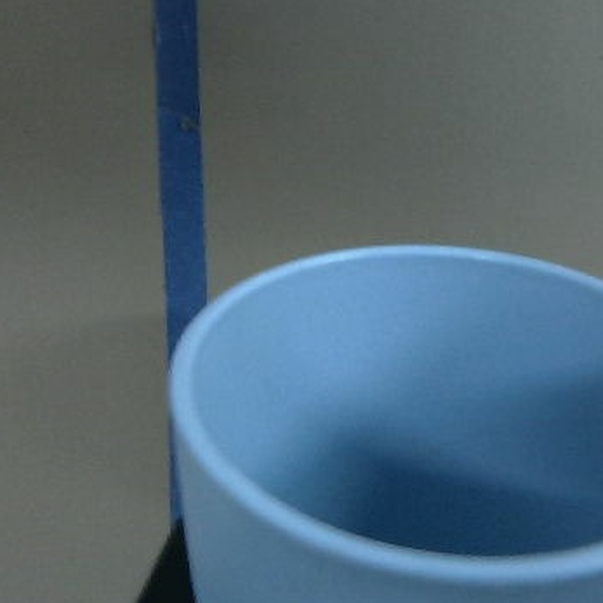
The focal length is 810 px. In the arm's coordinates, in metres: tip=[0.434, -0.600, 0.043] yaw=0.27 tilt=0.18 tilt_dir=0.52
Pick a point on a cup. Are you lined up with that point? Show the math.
Cup: at (452, 440)
Going straight down, the gripper lands at: (420, 541)
Gap right in the image ≈ 0.004 m
Gap up in the image ≈ 0.024 m
Image right, in the arm's axes = (cos(yaw), sin(yaw)) = (cos(0.27), sin(0.27)) = (0.964, 0.267)
Image up, in the arm's axes = (-sin(yaw), cos(yaw)) = (-0.267, 0.964)
Move = gap right * image right + gap up * image up = 0.004 * (0.964, 0.267) + 0.024 * (-0.267, 0.964) = (-0.003, 0.024) m
New position = tip + move = (0.434, -0.600) + (-0.003, 0.024) = (0.431, -0.576) m
Length of the move = sqrt((-0.003)^2 + 0.024^2) = 0.024 m
Lined up (within 0.02 m)? 0.024 >= 0.02, so no
